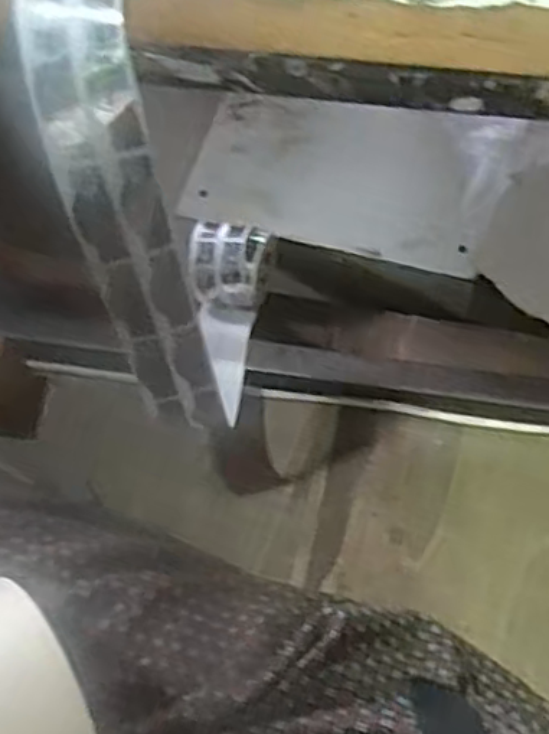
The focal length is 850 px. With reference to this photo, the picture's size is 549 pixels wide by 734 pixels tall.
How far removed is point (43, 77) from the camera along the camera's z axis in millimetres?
557

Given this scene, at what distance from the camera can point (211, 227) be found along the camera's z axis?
100.9cm

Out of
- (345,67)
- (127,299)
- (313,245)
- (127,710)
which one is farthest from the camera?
(313,245)

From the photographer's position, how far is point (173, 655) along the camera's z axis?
17.38 inches

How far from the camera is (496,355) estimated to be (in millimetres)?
997

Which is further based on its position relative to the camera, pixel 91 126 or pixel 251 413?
pixel 251 413

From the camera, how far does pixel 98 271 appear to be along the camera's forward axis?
0.665 metres

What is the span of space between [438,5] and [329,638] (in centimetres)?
37.9

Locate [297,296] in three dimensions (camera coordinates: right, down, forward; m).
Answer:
(0.030, -0.088, 1.057)

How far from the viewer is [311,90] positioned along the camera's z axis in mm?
553

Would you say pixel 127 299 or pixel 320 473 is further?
pixel 320 473

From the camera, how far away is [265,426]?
98.3 cm

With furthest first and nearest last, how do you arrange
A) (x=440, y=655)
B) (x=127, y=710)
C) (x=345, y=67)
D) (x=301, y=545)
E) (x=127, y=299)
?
(x=301, y=545) → (x=127, y=299) → (x=345, y=67) → (x=440, y=655) → (x=127, y=710)

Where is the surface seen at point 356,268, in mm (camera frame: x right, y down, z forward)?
(104, -123, 1061)

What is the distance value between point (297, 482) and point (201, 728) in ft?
1.827

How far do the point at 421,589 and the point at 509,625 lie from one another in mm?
98

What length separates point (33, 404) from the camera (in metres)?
1.031

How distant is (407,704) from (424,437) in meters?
0.553

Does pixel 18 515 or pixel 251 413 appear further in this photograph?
pixel 251 413

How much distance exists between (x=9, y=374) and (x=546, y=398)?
2.053 ft

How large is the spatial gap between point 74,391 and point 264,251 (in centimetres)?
29.4

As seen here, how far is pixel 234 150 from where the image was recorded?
1122 millimetres

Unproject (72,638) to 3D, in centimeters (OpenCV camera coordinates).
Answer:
(-10.0, 13.5, 42.9)
